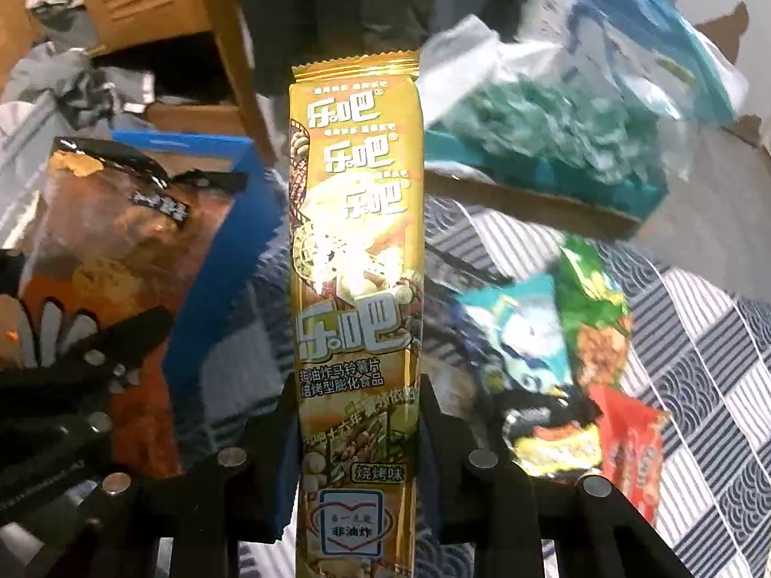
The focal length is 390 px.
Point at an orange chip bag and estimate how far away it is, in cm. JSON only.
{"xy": [124, 260], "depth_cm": 12.4}
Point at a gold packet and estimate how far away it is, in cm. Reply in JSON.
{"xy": [356, 260], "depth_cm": 10.1}
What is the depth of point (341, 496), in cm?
9.3
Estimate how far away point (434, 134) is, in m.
0.43
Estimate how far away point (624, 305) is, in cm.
25.2
